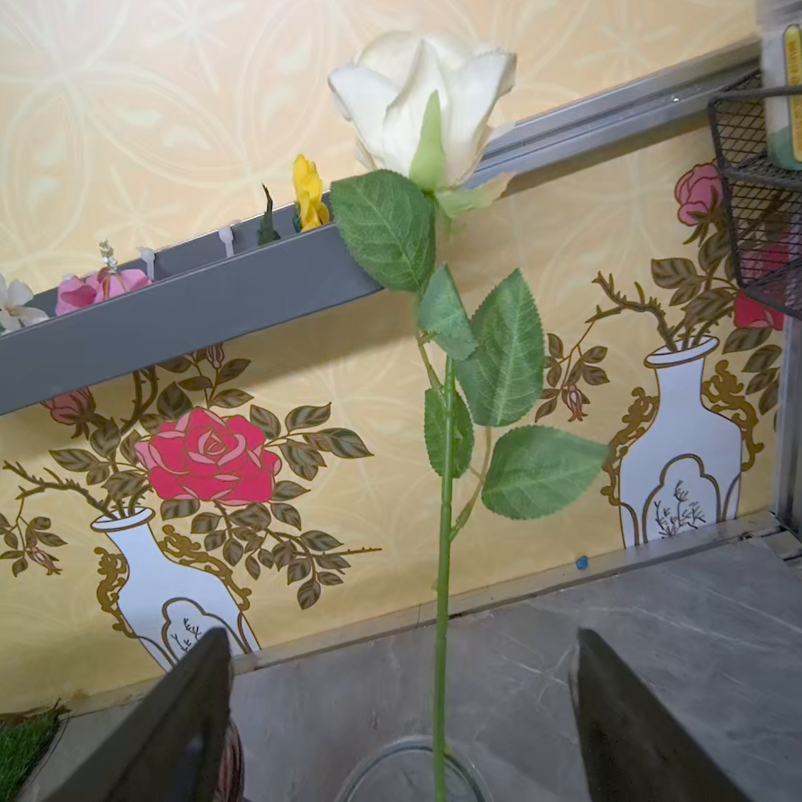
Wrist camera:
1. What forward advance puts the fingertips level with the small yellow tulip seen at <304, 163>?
8.4 inches
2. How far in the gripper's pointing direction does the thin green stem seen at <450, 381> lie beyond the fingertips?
4.3 inches
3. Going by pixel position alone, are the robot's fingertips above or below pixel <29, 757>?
above
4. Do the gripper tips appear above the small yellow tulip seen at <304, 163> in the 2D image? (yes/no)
no
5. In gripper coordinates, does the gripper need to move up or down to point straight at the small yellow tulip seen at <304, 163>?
up
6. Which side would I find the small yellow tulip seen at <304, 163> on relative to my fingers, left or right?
left
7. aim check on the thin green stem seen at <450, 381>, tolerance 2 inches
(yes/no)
yes
